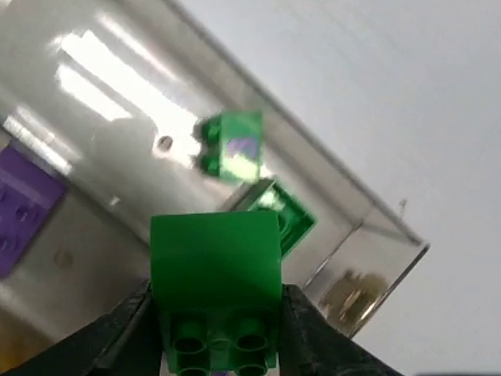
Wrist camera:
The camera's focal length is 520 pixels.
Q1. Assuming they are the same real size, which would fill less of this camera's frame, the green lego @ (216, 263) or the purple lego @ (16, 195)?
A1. the purple lego

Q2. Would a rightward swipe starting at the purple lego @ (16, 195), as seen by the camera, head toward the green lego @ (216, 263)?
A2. yes

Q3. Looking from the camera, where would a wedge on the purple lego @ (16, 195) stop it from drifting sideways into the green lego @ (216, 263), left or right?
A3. right

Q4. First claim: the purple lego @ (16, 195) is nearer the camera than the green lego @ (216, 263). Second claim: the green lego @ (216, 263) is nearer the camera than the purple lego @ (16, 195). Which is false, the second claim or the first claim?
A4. the first claim

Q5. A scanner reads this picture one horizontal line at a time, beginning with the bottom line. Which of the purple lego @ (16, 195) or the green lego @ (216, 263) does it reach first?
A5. the green lego

